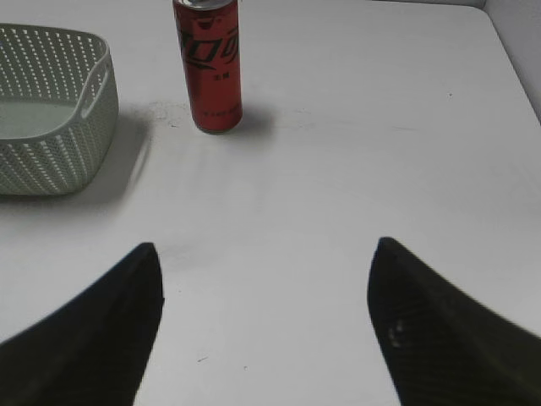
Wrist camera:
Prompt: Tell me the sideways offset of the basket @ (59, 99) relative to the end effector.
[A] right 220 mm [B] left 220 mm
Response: B

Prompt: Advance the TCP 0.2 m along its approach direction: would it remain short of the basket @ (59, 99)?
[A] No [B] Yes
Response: B

